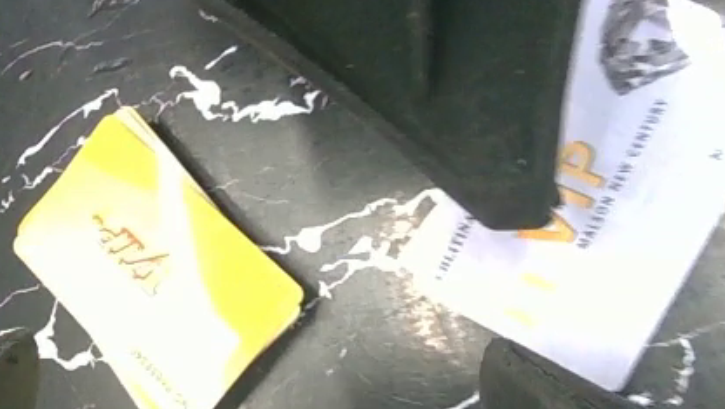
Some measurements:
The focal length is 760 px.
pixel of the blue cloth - blue cloth not visible
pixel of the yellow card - (157, 291)
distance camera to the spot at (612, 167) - 18.6 cm
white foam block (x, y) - no white foam block visible
